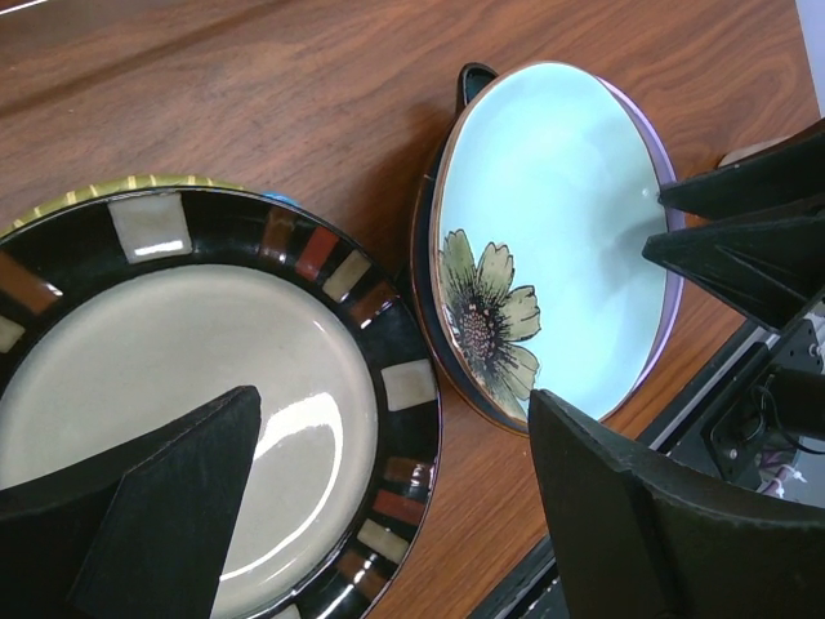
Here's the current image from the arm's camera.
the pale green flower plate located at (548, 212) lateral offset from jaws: 81 millimetres to the right
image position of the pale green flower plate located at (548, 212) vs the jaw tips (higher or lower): higher
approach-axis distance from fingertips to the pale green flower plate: 150 millimetres
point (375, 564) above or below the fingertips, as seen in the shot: below
